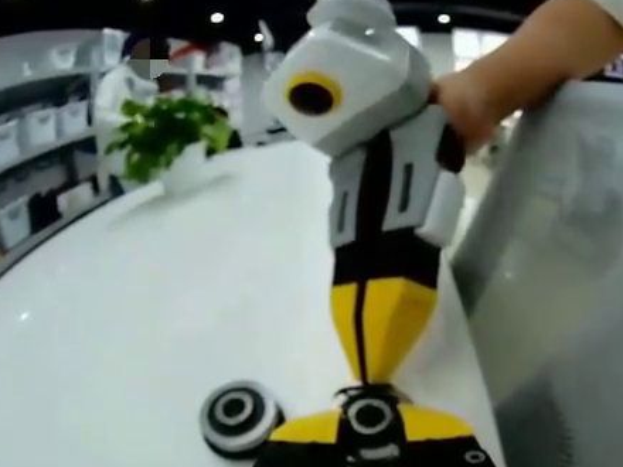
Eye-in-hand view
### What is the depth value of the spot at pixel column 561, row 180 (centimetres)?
15.6 cm

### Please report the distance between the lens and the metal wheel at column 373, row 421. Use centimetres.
10.9 cm

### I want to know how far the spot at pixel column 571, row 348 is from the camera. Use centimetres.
11.8 cm

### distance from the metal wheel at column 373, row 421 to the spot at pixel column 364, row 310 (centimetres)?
4.9 cm

